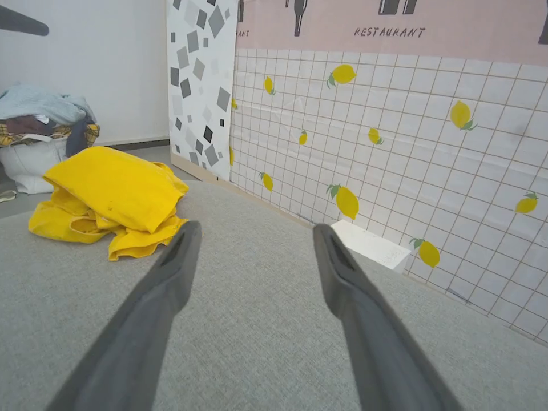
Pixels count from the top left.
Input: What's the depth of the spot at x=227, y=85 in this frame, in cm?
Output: 110.6 cm
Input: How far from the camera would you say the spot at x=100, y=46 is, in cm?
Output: 142.9 cm
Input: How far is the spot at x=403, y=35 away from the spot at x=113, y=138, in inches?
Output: 64.8 in
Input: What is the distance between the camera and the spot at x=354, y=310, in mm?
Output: 78 mm
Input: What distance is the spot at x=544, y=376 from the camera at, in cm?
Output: 22.4 cm
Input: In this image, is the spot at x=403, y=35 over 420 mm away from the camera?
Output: yes
